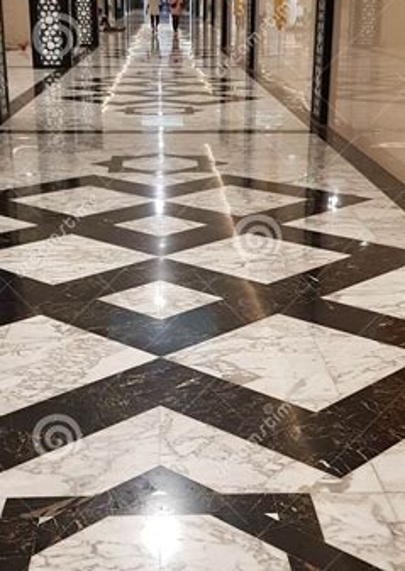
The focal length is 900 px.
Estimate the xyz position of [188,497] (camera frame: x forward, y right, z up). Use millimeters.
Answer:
(2352, -36, -564)

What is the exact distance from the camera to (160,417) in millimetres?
2805

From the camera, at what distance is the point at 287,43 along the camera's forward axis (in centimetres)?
1189

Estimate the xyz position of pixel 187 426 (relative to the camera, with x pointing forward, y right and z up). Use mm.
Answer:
(2755, -47, -437)

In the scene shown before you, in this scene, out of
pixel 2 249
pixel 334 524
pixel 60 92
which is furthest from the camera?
pixel 60 92

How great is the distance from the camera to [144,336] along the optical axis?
3474 millimetres

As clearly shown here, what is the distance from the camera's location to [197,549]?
2.12m

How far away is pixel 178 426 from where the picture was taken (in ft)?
9.04

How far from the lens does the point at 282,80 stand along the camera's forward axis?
1260 centimetres

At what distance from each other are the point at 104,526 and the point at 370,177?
4.82 m

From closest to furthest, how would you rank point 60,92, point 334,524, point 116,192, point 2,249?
point 334,524, point 2,249, point 116,192, point 60,92

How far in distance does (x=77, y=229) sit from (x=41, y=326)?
156 cm

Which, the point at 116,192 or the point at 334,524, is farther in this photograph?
the point at 116,192

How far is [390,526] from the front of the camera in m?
2.24

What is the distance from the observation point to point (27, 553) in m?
2.10

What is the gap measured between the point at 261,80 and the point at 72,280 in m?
10.2

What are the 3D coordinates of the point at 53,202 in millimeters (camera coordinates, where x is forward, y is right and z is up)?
(5715, -951, 526)

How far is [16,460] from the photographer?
2.53 metres

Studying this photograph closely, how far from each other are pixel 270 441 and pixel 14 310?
153 centimetres

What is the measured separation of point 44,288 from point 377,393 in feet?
5.58

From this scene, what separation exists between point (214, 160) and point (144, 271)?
3.08m

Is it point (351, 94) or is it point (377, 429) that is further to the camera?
point (351, 94)
